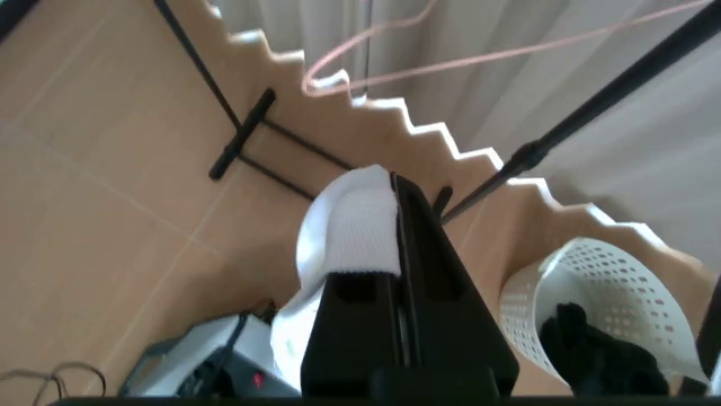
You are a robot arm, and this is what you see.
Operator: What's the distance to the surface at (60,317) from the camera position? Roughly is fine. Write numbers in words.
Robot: One hundred eighteen centimetres
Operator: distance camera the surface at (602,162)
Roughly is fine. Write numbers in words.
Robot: One hundred five centimetres
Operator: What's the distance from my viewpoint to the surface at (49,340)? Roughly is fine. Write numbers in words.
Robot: One hundred sixteen centimetres
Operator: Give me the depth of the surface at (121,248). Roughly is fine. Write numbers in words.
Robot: One hundred twenty-four centimetres
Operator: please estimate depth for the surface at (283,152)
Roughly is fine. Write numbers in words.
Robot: One hundred thirty-five centimetres
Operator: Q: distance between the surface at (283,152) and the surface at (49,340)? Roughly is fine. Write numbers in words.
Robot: Ninety-seven centimetres
